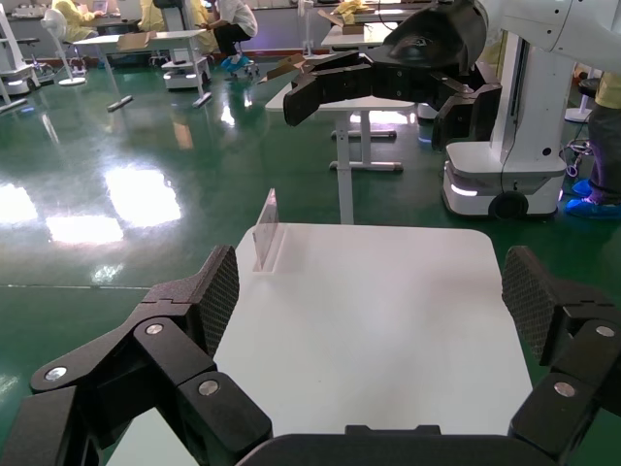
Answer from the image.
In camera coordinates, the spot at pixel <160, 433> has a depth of 0.58 meters.
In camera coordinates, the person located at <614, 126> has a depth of 1.96 meters.
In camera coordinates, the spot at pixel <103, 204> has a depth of 2.85 meters.
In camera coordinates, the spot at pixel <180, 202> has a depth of 2.84 meters.
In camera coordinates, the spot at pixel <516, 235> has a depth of 2.18 meters.
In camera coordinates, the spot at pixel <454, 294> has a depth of 0.82 meters.
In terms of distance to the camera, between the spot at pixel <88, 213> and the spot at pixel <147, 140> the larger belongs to the spot at pixel <147, 140>.
